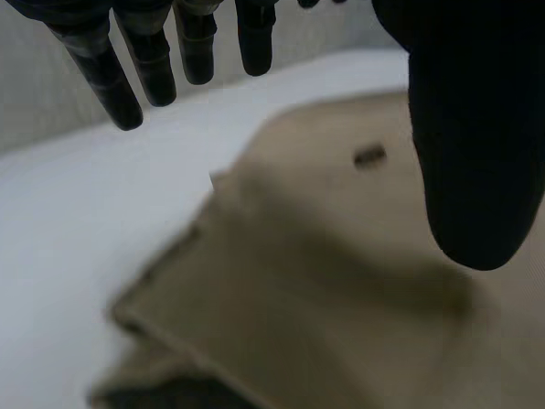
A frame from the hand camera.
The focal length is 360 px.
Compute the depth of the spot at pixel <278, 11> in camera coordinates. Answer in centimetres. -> 80.5 cm
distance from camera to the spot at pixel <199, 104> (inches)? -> 26.0 in
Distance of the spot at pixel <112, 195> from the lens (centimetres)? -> 36.2 cm
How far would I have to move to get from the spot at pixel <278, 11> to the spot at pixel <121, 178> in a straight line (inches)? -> 23.7 in
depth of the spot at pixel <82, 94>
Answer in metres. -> 0.643 m
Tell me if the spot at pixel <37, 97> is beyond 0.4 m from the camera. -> yes
